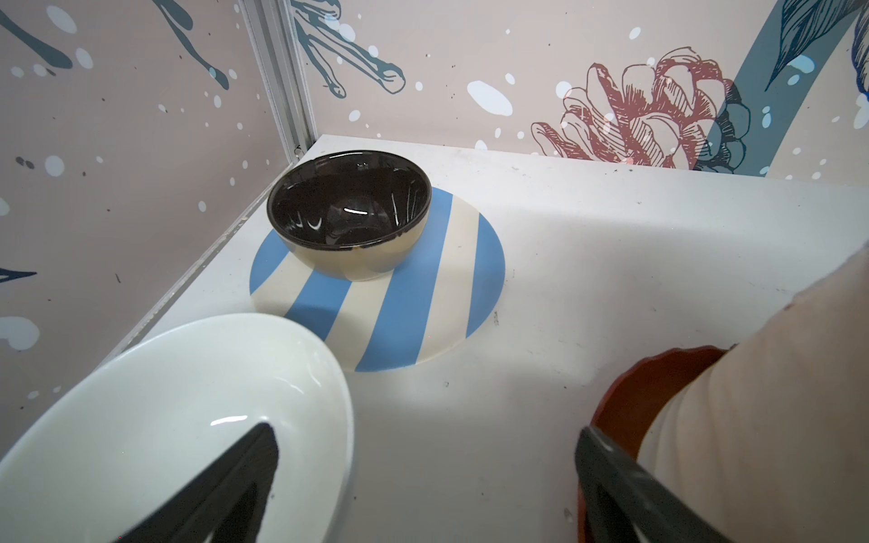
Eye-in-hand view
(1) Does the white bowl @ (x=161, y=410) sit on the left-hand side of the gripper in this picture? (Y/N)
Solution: Y
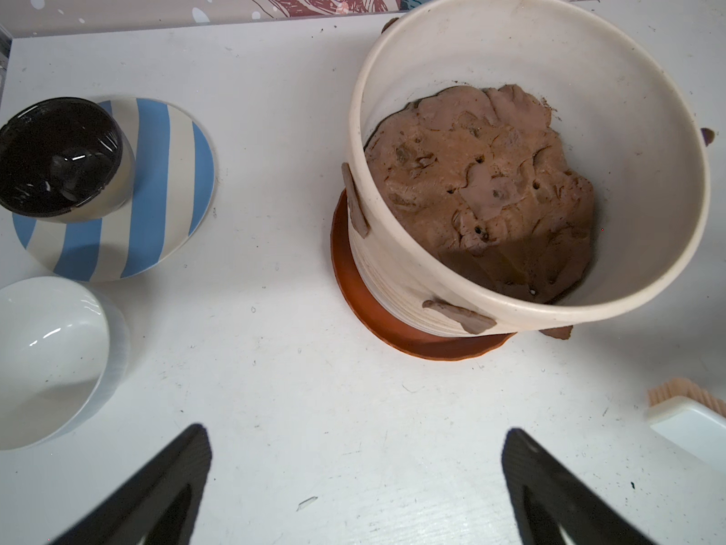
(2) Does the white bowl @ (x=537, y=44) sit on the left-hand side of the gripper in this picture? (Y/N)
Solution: N
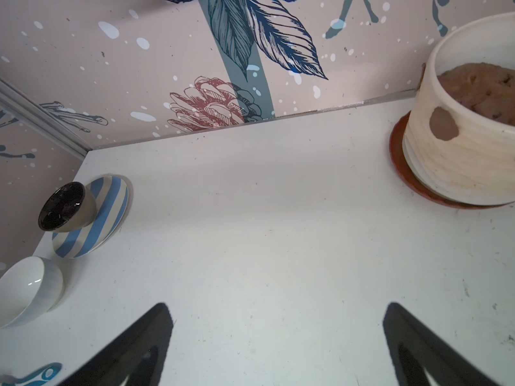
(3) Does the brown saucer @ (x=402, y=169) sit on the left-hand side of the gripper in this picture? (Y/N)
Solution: N
